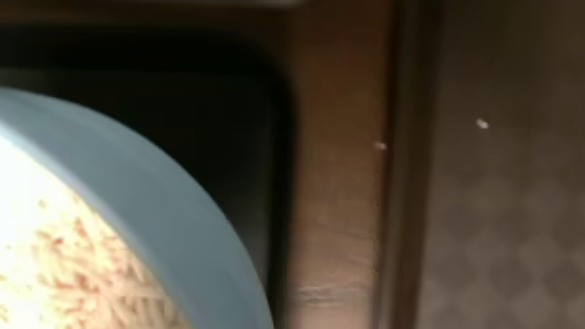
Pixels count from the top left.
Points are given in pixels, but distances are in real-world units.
### Please give distance of pixel <255, 232> from pixel <419, 77>. Roughly is fine.
0.08 m

### Pixel <31, 87> is less than 0.35 m from camera, true? Yes or no?
Yes

### does pixel <490, 2> sit further than 0.38 m away from the lens
Yes or no?
No

### From where this photo was taken, how far away is pixel <476, 213>? Roughly is fine.
0.21 m

